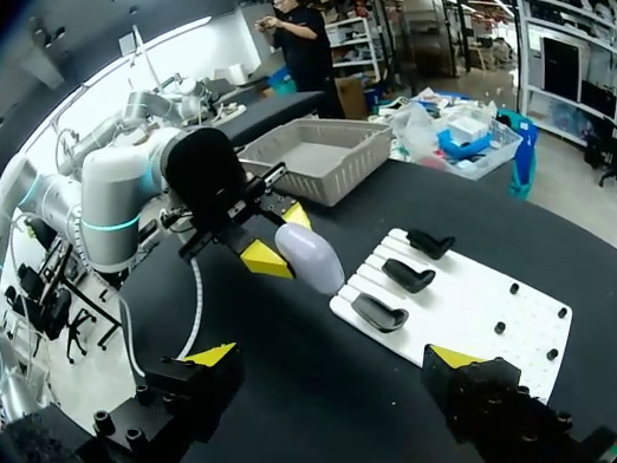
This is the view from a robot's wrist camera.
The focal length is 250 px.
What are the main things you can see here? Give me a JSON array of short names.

["robot arm", "gripper with yellow fingertips", "pale rounded object", "white board", "grey plastic bin", "clear bin of assorted items", "black table", "person in dark clothes", "shelves"]

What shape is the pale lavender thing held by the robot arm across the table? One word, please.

Oval

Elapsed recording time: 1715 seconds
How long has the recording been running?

The recording has been running for 1715 seconds.

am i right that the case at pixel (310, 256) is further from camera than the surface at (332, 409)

No.

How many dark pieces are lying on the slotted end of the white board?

Three pieces

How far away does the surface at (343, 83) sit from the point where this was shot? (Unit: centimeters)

248.8 centimetres.

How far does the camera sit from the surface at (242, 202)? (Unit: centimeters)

23.1 centimetres.

